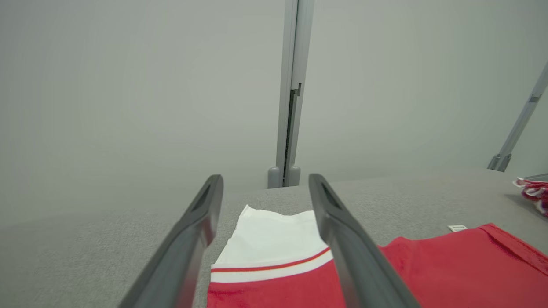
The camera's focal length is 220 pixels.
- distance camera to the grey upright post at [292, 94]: 650 millimetres
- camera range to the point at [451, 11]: 625 millimetres
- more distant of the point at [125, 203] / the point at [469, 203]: The point at [125, 203]
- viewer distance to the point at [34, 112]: 499 millimetres
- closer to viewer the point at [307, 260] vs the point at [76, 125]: The point at [307, 260]
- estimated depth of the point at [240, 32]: 540 millimetres
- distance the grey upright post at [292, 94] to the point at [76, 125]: 586 millimetres
